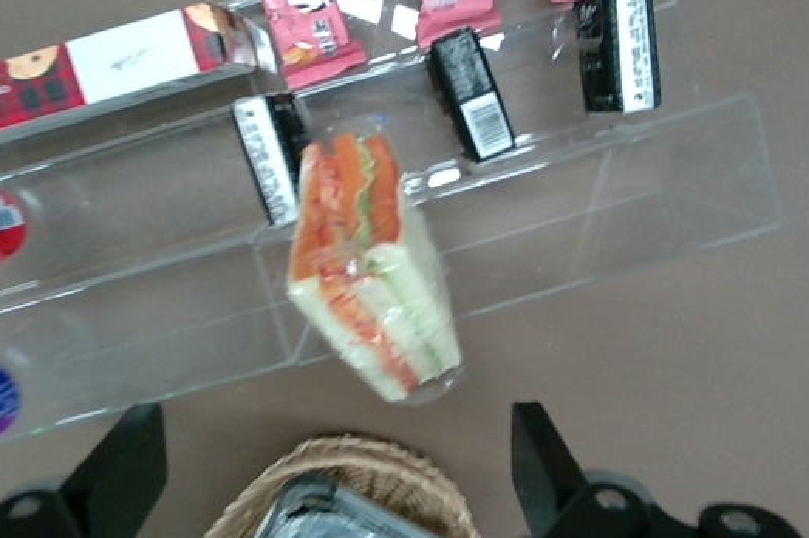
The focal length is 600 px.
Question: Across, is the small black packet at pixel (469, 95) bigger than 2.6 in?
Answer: no

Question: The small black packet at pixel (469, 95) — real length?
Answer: 2.8 in

